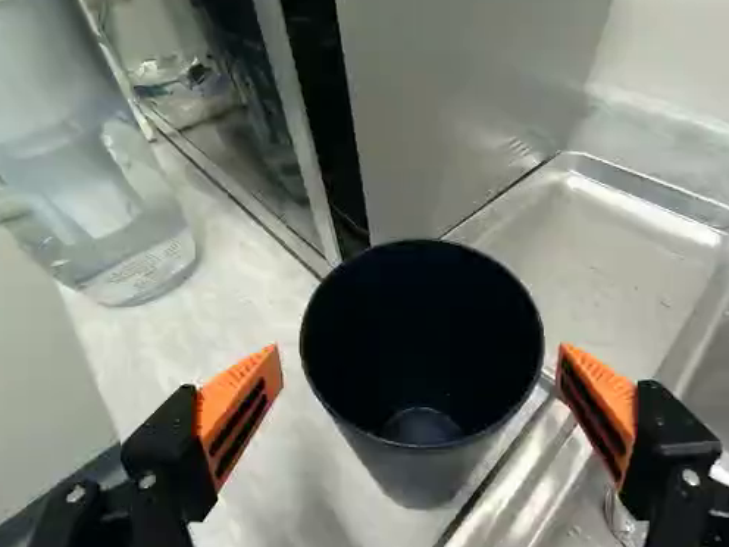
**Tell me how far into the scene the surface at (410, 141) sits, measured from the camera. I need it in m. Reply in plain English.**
It's about 0.25 meters away.

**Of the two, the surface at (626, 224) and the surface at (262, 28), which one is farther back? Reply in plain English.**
The surface at (626, 224), I'd say.

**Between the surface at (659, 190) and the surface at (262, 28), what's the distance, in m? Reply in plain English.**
They're about 0.46 meters apart.

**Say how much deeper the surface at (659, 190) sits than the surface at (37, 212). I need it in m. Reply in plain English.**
It's 0.09 meters deeper.

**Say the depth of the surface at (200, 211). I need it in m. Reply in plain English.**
Estimated at 0.48 meters.

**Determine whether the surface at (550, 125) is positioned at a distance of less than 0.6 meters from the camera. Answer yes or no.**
yes

